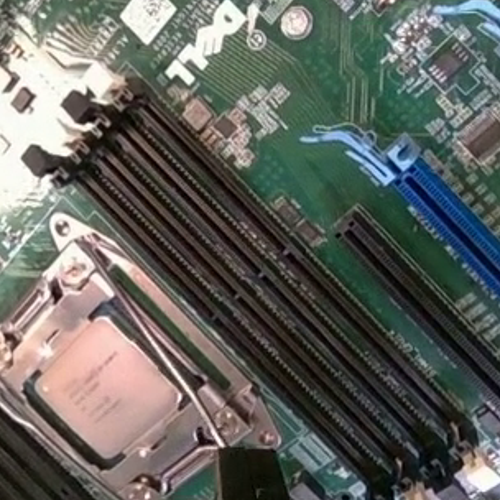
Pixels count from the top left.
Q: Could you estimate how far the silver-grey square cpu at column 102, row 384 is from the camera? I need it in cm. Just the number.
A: 21.7
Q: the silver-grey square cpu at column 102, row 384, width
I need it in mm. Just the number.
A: 39
